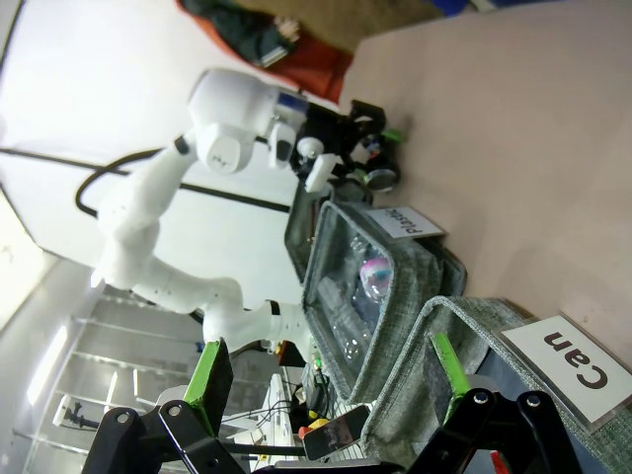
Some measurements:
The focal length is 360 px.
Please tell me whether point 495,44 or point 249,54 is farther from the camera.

point 249,54

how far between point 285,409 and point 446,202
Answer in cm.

96.9

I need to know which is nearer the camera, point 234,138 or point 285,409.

point 234,138

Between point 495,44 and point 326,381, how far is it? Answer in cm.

94.3

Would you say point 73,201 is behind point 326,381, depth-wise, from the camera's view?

yes

